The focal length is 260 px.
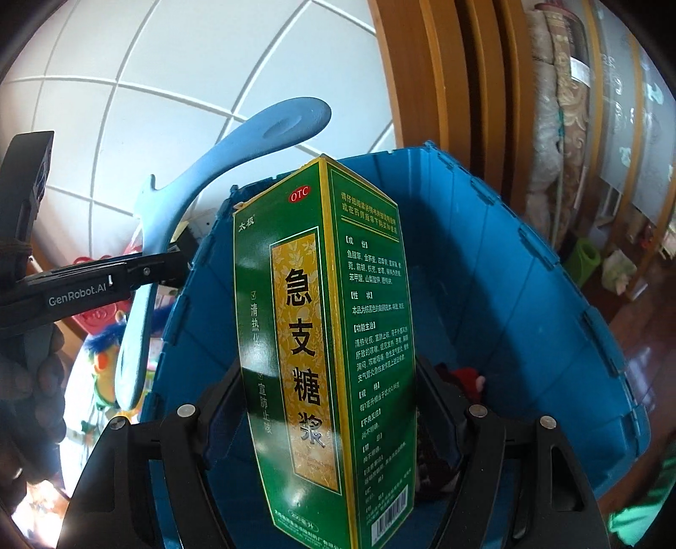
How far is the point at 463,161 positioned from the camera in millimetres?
633

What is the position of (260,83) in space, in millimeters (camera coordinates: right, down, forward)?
(-196, -560, 530)

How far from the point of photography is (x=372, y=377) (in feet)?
0.26

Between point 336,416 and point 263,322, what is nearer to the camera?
point 336,416

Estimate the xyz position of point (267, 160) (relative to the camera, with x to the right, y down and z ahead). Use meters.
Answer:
(-0.195, -0.384, 0.699)

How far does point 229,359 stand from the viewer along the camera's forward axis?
1.008ft

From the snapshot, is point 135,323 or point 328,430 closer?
point 328,430

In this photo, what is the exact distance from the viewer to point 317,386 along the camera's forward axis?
75mm

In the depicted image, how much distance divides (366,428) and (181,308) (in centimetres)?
25.2

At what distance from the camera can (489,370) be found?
1.056 feet

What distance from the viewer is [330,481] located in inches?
2.68

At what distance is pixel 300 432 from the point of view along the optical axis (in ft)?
0.25

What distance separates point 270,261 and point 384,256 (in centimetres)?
4.3

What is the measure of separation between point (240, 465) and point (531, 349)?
0.36 m

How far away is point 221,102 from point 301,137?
2.127 ft

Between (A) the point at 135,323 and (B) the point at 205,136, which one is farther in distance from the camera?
(B) the point at 205,136

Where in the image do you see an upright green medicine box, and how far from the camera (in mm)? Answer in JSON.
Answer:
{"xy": [325, 338], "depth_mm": 74}

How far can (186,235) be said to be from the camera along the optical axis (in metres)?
0.73

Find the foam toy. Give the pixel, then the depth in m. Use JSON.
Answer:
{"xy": [237, 143], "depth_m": 0.153}
